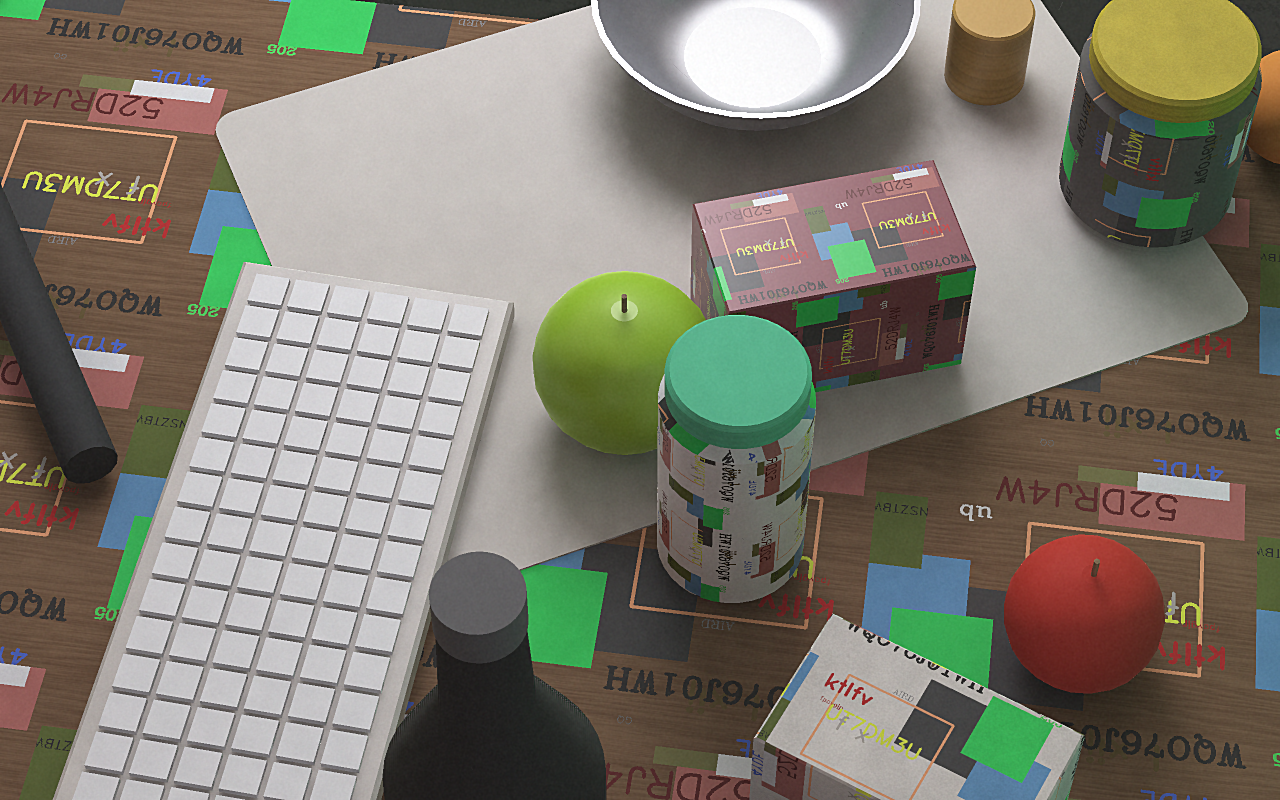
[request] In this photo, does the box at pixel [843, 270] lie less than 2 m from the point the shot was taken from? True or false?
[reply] true
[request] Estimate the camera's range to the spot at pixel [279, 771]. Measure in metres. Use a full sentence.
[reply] Seen from the camera, the spot at pixel [279, 771] lies at a depth of 1.11 m.
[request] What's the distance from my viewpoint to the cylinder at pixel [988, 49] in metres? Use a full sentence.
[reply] From where the picture was taken, the cylinder at pixel [988, 49] is about 1.32 m away.
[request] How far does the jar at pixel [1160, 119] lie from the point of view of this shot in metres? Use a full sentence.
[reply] From the viewpoint of this photo, the jar at pixel [1160, 119] is 1.23 m away.
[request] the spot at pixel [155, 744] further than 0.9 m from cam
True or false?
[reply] true
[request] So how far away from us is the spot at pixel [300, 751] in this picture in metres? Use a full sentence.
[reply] The distance from the camera to the spot at pixel [300, 751] comes out to 1.12 m.
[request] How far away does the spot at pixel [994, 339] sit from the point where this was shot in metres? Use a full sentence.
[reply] The scene depth at the spot at pixel [994, 339] is 1.27 m.
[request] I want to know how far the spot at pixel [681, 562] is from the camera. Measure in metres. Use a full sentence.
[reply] The distance between the lens and the spot at pixel [681, 562] is 1.16 m.
